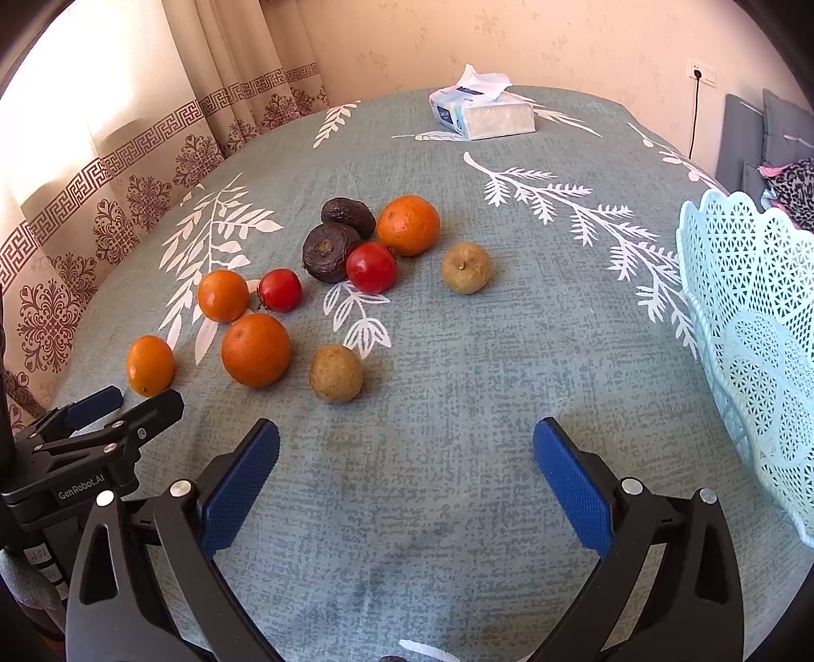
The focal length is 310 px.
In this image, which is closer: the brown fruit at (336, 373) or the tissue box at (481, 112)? brown fruit
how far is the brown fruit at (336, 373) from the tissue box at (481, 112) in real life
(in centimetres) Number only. 32.1
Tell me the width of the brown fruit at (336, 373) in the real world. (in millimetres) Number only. 24
